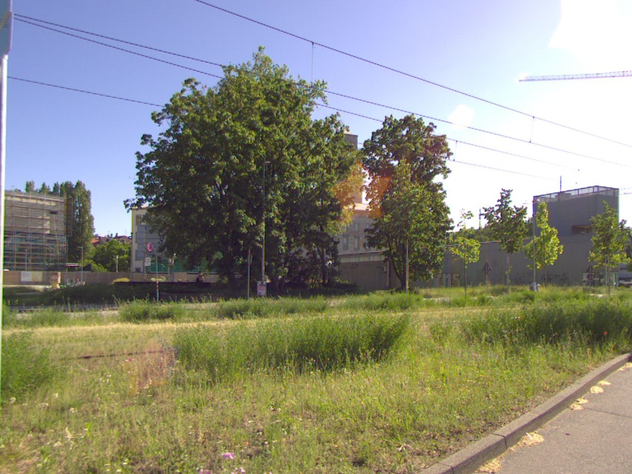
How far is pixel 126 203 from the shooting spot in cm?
2869

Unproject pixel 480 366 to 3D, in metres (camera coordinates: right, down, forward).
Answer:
(2.21, 1.70, 6.90)

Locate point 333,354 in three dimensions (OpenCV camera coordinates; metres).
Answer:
(0.26, 1.66, 7.36)

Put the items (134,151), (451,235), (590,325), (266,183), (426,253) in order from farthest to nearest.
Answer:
(451,235)
(426,253)
(266,183)
(134,151)
(590,325)

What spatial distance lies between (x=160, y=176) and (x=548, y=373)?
25914mm

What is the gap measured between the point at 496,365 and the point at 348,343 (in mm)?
2046

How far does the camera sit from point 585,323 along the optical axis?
1068 cm

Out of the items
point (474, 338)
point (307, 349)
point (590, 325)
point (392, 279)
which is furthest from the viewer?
point (392, 279)

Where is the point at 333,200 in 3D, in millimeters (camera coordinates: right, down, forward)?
(1446, -2931, 43270)

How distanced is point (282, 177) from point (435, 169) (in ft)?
54.5

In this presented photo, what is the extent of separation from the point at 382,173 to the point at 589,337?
118ft

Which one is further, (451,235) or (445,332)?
(451,235)

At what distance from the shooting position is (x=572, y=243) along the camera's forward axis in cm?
6687

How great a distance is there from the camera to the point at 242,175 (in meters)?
37.4

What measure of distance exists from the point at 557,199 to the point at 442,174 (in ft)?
111

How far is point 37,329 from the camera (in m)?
10.3

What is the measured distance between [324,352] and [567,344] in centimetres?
433

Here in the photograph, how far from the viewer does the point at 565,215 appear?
72.5 m

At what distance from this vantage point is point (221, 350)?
21.8 ft

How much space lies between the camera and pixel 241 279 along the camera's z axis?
32710 mm

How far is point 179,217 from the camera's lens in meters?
29.1

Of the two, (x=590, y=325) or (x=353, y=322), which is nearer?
(x=353, y=322)

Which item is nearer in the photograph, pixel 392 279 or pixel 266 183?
pixel 266 183
